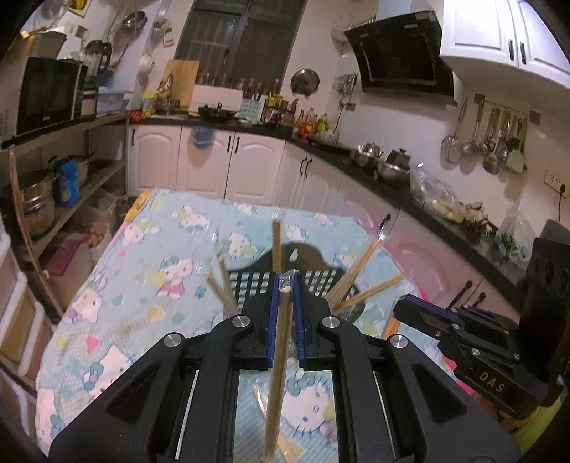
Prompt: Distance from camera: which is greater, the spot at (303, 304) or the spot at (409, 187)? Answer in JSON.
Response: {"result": "spot at (409, 187)"}

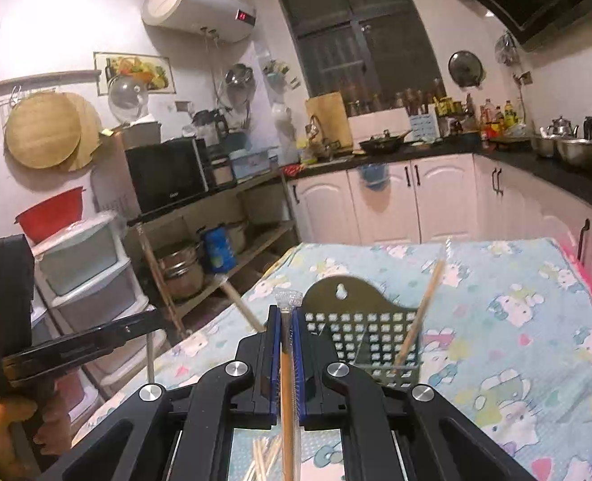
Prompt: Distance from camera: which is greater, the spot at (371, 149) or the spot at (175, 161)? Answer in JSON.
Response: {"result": "spot at (371, 149)"}

